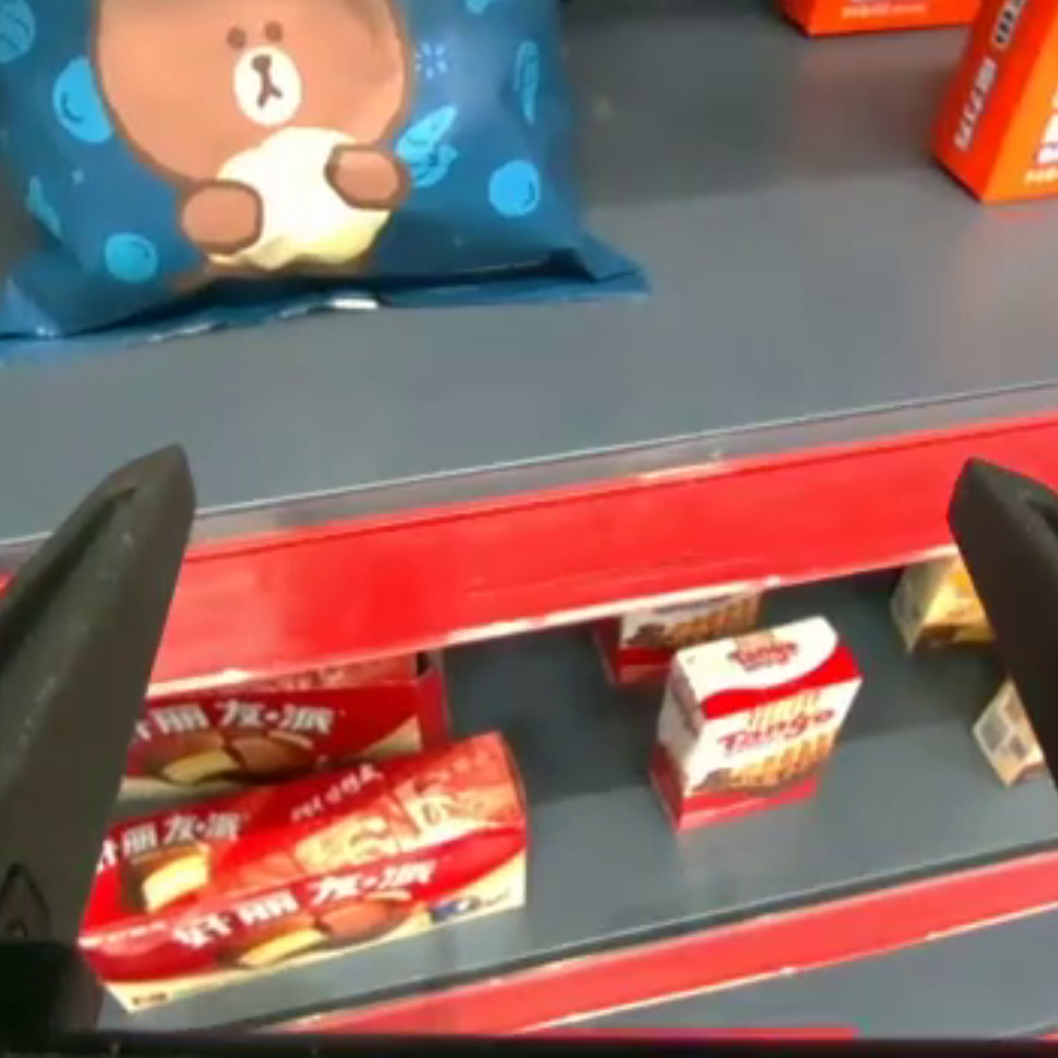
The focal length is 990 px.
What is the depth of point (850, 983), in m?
0.69
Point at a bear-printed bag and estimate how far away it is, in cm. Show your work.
Position in the image: (288, 131)
Edge pixels: (10, 163), (569, 163)
Size in the image = 569 - 10 = 559 px
Physical size ~ 16.8 cm
Distance = focal length * physical size / size in the image = 990 * 16.8 / 559 = 29.8 cm
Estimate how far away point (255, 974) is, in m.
0.57
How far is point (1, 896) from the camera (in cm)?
7.4
